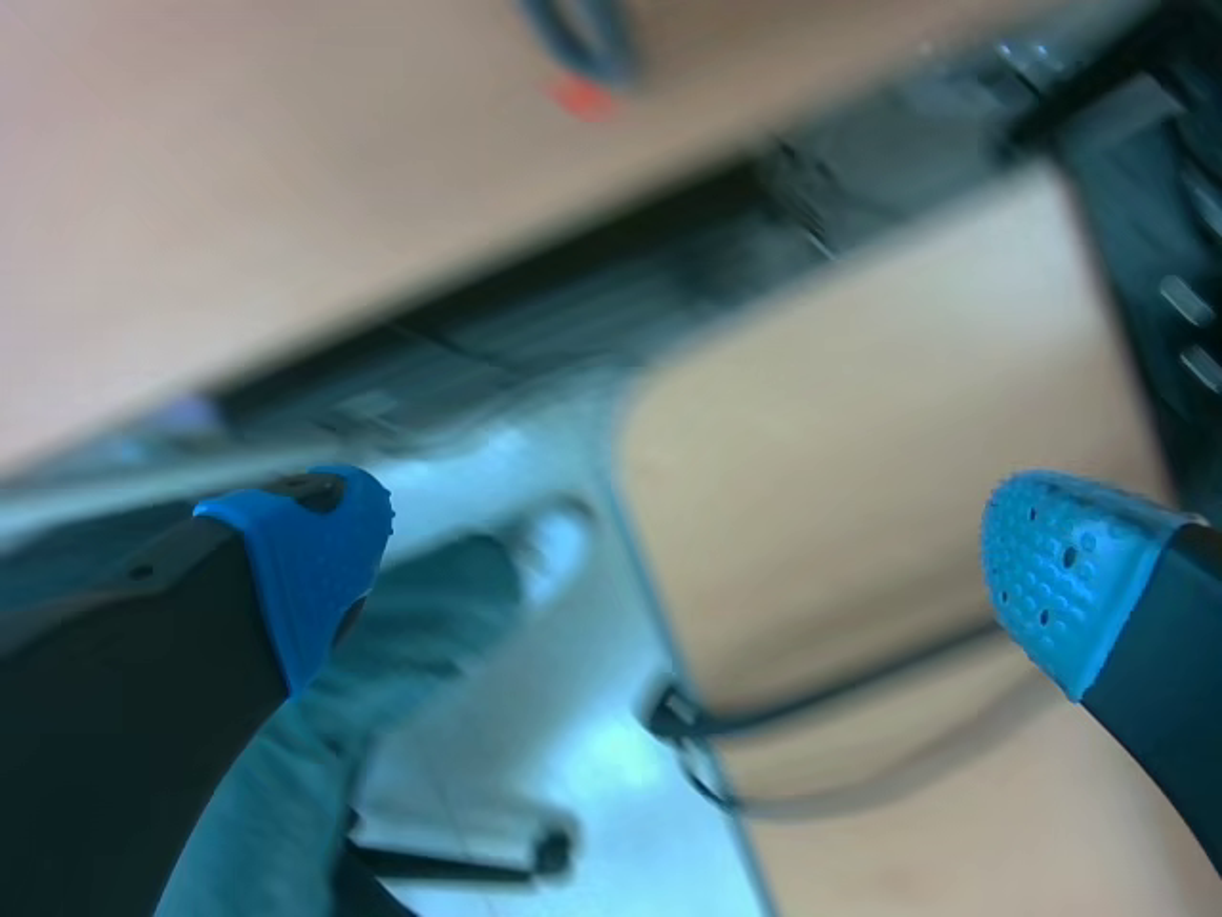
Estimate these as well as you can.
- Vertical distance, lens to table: 369 mm
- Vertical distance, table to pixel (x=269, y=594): 292 mm
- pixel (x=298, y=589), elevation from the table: 287 mm
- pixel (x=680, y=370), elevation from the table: 0 mm
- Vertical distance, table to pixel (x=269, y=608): 292 mm
